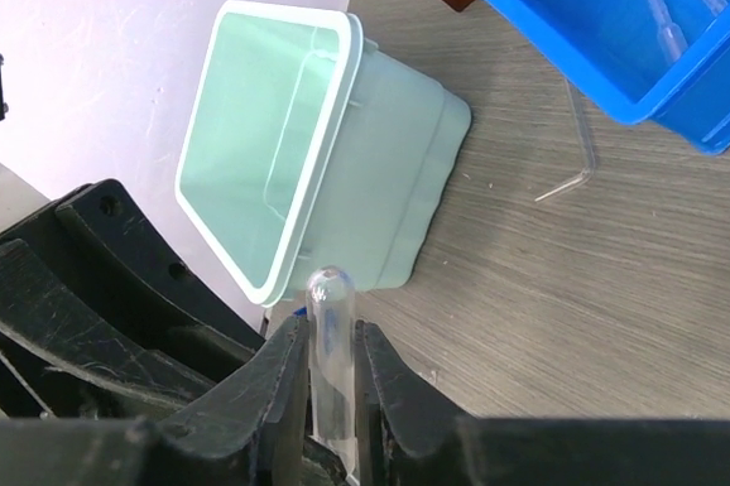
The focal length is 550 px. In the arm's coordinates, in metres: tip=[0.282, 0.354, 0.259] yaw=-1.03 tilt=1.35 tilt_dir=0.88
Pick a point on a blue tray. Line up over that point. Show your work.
Blue tray: pixel (576, 6)
Spot straight below the gripper: (726, 379)
Gap right in the picture ≈ -0.039 m
Gap up in the picture ≈ 0.253 m
Picture right, in the arm's axes = (cos(yaw), sin(yaw)) = (cos(-1.03), sin(-1.03)) = (0.515, -0.857)
Picture up, in the arm's axes = (-sin(yaw), cos(yaw)) = (0.857, 0.515)
Move = gap right × picture right + gap up × picture up = -0.039 × (0.515, -0.857) + 0.253 × (0.857, 0.515) = (0.197, 0.164) m
Target = tip + move = (0.282, 0.354) + (0.197, 0.164) = (0.479, 0.518) m
Length of the move = √(0.197² + 0.164²) = 0.256 m
Already lined up (within 0.02 m)? 0.256 ≥ 0.02, so no
